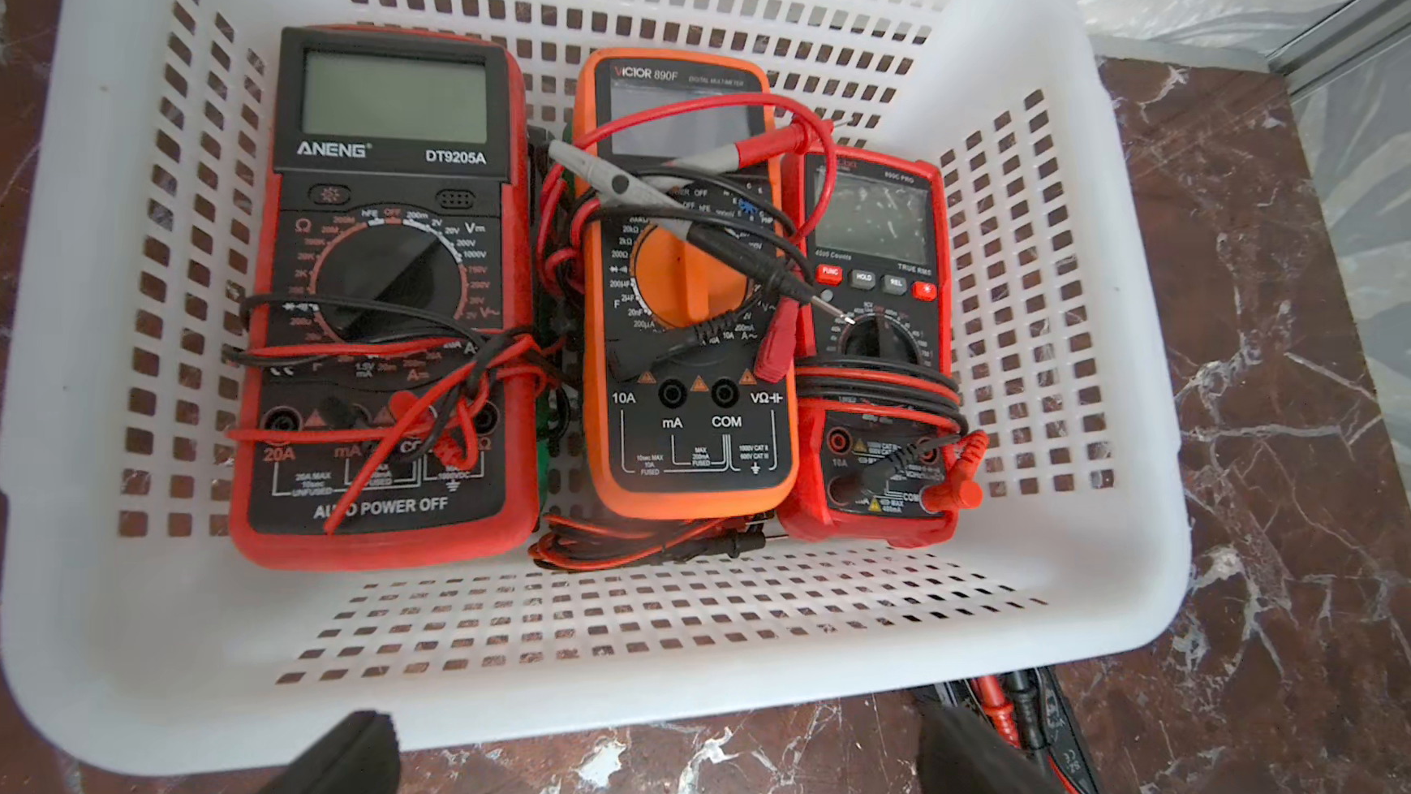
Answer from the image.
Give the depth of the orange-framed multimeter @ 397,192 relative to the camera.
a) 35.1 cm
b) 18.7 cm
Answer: b) 18.7 cm
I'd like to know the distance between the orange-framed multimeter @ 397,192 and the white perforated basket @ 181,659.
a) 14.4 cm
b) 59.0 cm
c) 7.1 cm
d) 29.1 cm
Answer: a) 14.4 cm
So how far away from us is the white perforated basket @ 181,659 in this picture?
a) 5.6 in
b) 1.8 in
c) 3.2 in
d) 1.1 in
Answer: a) 5.6 in
